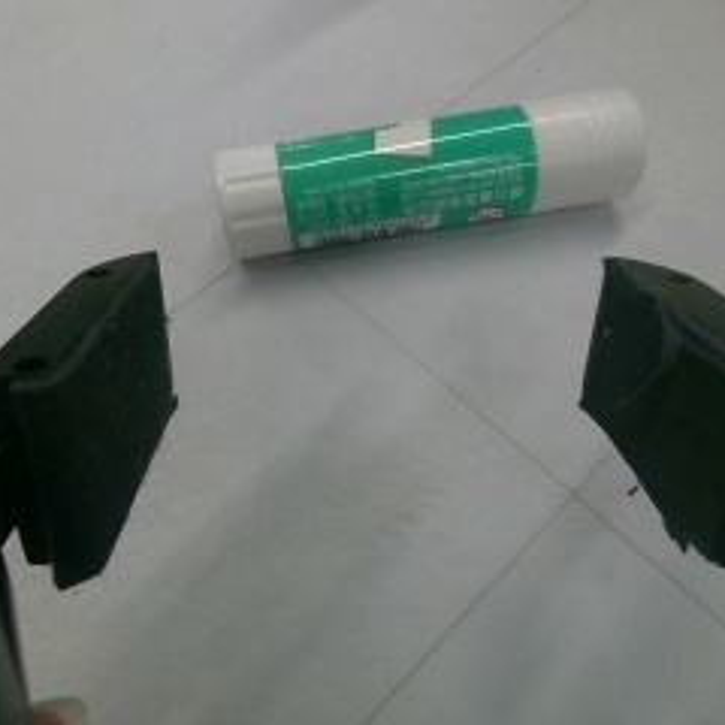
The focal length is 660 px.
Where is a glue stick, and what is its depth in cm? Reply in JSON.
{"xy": [533, 158], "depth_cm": 14.6}
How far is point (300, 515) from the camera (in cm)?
13.3
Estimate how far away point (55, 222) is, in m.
0.172
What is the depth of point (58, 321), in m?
0.085
